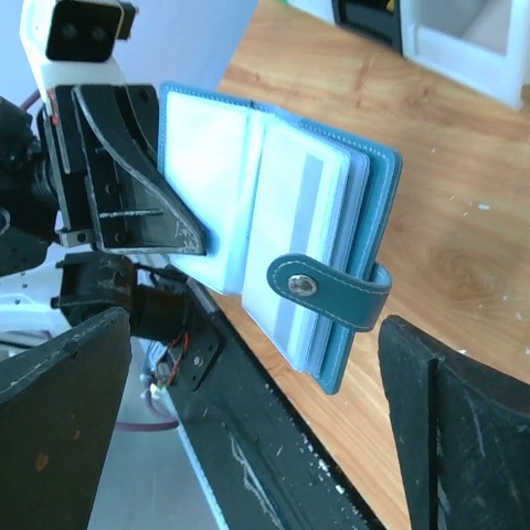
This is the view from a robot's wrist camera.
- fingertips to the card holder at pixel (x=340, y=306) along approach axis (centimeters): 1.6
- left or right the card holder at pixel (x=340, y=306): right
